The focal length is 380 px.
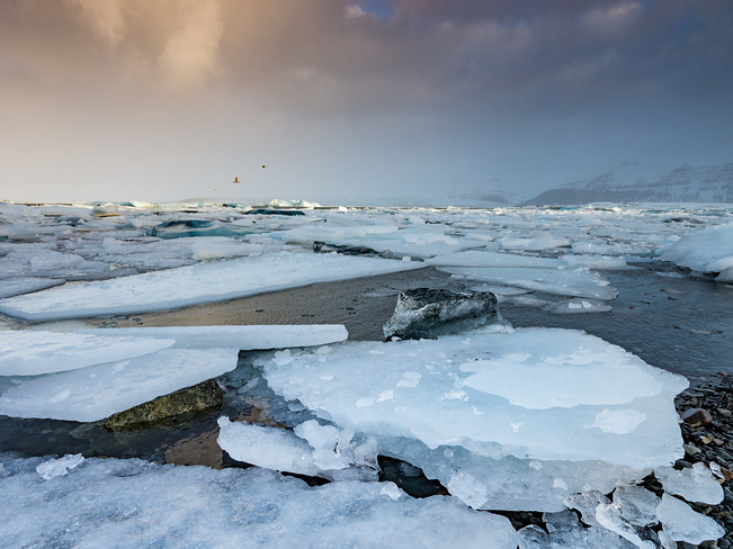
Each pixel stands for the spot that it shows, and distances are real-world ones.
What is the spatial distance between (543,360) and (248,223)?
42.8 ft

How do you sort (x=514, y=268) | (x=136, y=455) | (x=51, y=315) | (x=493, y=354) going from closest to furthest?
(x=136, y=455), (x=493, y=354), (x=51, y=315), (x=514, y=268)

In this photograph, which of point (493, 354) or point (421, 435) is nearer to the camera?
point (421, 435)

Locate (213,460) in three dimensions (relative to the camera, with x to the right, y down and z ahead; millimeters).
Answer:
(-600, 732, 1466)

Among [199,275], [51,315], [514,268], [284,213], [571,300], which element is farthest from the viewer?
[284,213]

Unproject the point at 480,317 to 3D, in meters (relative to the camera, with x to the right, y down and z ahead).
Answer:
(0.85, 0.33, 2.85)

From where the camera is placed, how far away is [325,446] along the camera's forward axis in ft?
5.05

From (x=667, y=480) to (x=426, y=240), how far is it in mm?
7111

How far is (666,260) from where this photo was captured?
22.4ft

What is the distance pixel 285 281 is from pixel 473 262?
302 centimetres

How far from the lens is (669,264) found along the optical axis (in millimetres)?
6425

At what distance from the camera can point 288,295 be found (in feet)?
13.1

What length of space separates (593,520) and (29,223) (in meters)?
17.5

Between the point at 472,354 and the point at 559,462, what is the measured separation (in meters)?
0.97

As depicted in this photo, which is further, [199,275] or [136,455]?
[199,275]

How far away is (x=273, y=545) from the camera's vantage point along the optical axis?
1077 millimetres

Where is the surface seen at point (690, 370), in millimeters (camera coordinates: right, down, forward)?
(1931, 577, 2258)

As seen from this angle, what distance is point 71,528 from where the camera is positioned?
1.13 m

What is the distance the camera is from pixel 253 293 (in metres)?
3.98

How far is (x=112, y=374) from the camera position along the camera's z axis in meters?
2.03

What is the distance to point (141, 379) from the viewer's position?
76.7 inches

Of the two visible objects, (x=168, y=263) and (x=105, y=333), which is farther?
(x=168, y=263)

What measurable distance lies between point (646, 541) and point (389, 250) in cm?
628
